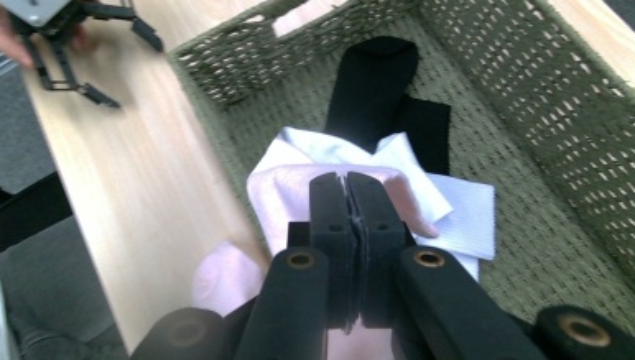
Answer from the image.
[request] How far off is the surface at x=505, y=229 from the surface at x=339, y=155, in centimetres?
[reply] Roughly 16.8 cm
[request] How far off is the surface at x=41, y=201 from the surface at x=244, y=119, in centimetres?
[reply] Roughly 42.4 cm
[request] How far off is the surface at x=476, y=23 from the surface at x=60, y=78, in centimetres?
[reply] Roughly 45.9 cm
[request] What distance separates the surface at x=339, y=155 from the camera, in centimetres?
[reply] Roughly 33.2 cm
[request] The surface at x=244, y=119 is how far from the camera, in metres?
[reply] Roughly 0.376 m
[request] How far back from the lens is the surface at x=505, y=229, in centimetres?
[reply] Roughly 33.2 cm
